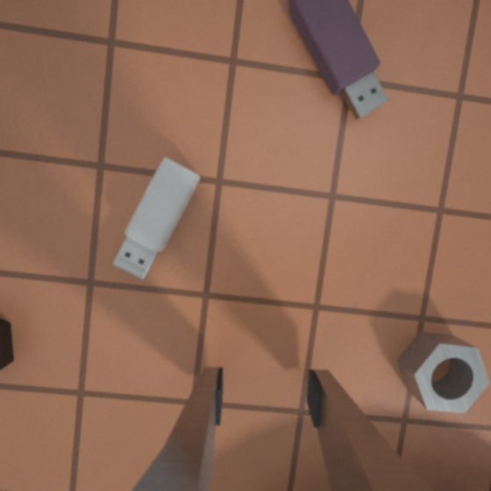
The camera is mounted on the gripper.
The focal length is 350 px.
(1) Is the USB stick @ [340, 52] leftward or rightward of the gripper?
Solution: Right.
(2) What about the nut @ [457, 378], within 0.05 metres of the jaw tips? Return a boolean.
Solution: False
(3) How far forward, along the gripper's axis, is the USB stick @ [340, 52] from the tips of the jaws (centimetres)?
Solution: 1.1 centimetres.
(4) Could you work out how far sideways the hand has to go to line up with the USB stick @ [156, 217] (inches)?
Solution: Left by 1.5 inches.
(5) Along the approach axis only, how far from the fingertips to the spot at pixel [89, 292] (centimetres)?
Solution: 0.7 centimetres.
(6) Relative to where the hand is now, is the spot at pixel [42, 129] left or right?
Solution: Left.
